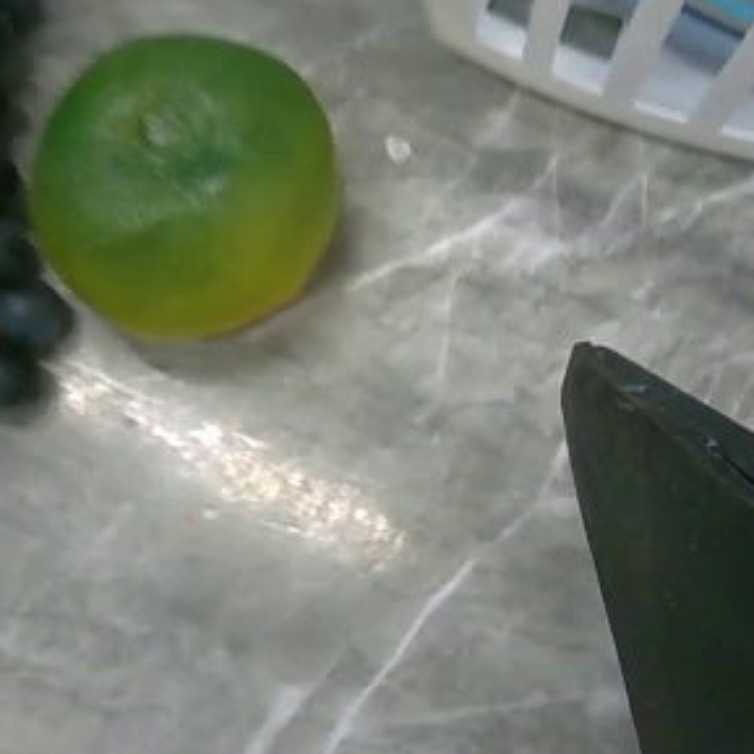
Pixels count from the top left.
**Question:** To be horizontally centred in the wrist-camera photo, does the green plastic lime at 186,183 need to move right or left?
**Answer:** right

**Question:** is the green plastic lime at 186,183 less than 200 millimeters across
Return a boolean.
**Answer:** true

